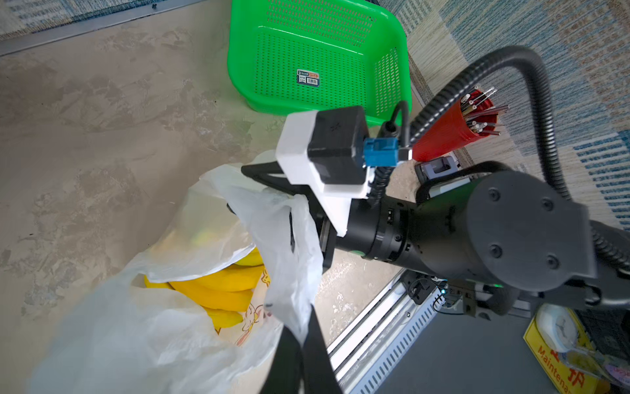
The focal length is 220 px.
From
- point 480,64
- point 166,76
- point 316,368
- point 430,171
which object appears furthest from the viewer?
point 430,171

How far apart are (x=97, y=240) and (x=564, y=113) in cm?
91.0

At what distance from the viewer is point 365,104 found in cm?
55.2

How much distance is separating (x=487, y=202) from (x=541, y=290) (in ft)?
0.142

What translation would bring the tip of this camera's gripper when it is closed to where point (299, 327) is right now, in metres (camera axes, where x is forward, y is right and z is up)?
(-0.017, -0.002, 0.005)

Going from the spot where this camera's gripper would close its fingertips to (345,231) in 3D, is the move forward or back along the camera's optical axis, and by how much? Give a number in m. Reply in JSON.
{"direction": "forward", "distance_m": 0.083}

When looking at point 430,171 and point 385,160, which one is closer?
point 385,160

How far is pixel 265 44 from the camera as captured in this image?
49.6 centimetres

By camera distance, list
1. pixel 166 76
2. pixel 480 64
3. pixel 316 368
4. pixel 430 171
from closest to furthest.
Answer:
pixel 316 368, pixel 480 64, pixel 166 76, pixel 430 171

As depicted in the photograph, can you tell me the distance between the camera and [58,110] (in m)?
0.365

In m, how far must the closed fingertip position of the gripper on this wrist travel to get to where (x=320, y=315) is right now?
0.384

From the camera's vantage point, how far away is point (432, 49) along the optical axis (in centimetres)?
60.4

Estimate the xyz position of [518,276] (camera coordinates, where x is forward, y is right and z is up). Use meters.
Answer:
(0.106, 0.104, -0.038)

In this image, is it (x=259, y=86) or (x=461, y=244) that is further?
(x=259, y=86)

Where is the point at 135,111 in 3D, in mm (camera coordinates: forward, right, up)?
(399, -306, 135)

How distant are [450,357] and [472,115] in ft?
1.659

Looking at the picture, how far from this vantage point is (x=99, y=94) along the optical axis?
0.387 metres

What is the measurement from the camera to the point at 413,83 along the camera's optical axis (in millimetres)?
669

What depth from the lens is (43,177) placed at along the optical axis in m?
0.345

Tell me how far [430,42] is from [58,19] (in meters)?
0.814

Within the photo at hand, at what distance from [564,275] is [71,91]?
2.038ft

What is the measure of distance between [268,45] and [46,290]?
56.5 cm

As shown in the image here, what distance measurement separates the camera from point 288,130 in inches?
4.54

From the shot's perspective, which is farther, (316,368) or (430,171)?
(430,171)

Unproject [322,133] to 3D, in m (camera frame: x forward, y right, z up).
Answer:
(0.106, 0.008, 0.026)

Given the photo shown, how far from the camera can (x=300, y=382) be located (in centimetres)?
6.7

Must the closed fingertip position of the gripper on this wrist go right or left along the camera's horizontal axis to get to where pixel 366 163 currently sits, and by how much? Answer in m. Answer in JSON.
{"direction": "right", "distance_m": 0.031}
